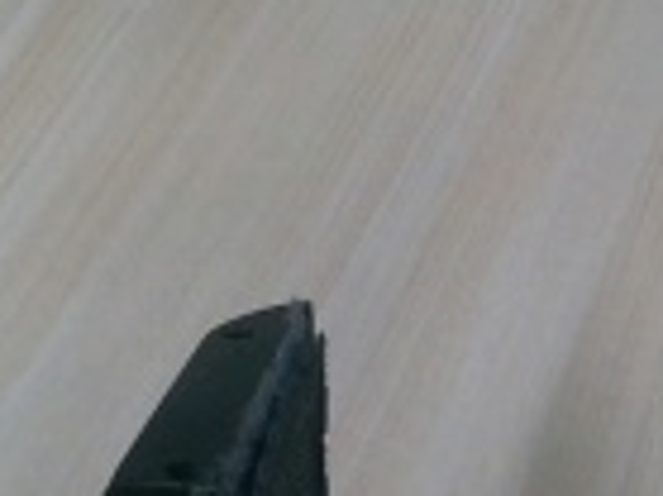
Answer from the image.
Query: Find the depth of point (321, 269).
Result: 0.18 m
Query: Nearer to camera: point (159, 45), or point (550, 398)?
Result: point (550, 398)
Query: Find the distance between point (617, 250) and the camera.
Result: 0.18 m
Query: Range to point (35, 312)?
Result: 0.18 m
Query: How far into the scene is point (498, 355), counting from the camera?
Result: 0.17 m
